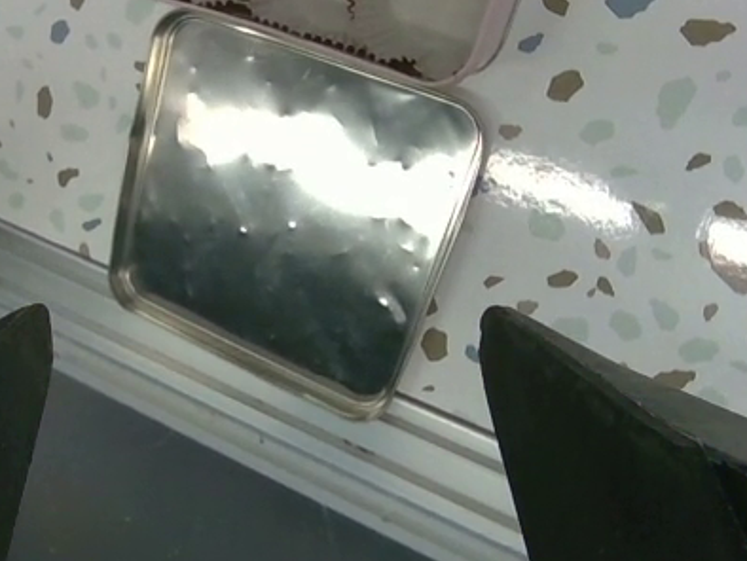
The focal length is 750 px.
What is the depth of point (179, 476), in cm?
49.1
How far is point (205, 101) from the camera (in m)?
0.409
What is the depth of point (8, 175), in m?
0.491
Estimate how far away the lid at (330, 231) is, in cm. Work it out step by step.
Actual size ~ 18.9 cm
Edges: (129, 161), (440, 270)
Apparent size = sqrt((440 - 129)**2 + (270 - 161)**2) = 330 px
Depth = focal length * actual size / apparent size = 750 * 18.9 / 330 = 43.0 cm
